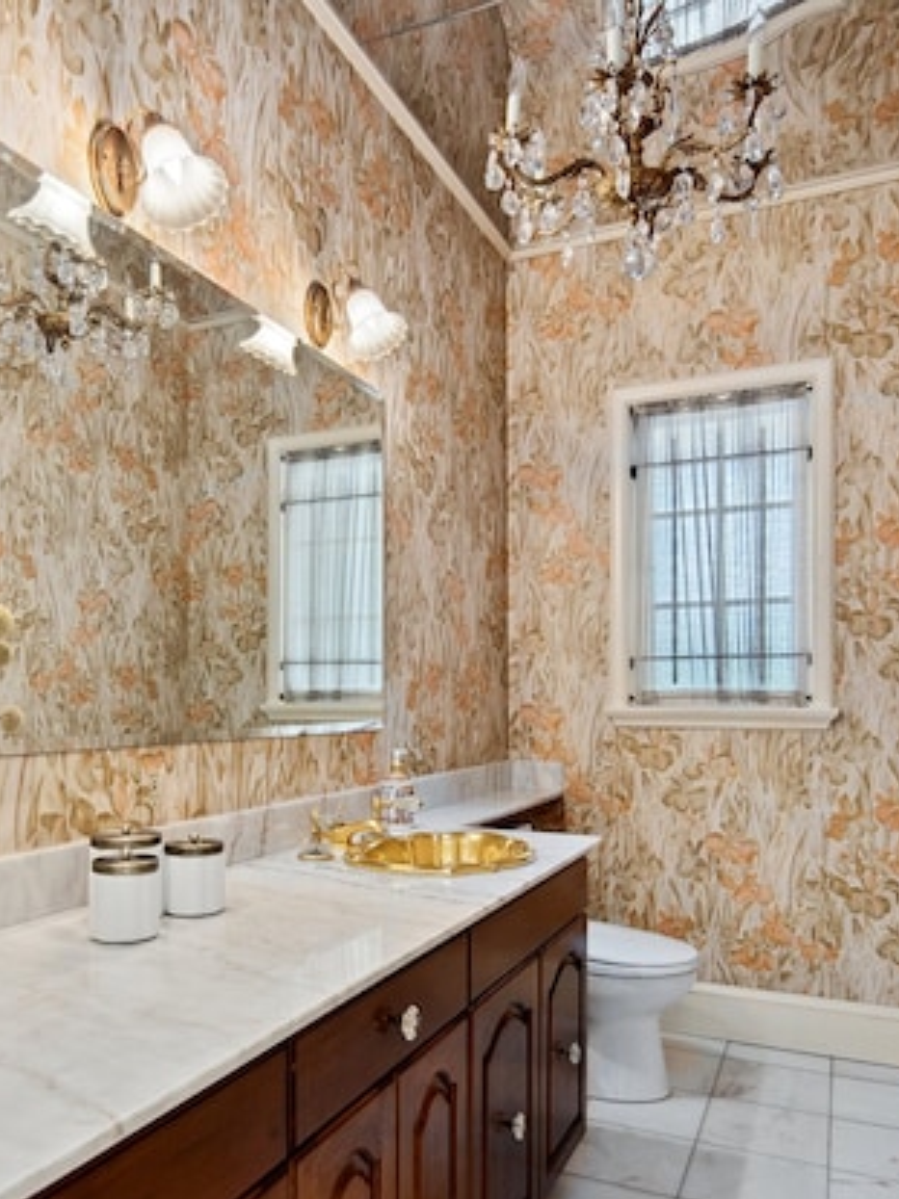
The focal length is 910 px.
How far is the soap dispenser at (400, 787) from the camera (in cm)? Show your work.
Edge pixels: (391, 748), (406, 829)
Actual size ≈ 20.3 cm
Size in pixels = √((406 − 391)² + (829 − 748)²) = 82 px
Distance from the camera = focal length × actual size / size in pixels = 910 × 20.3 / 82 = 225.3 cm
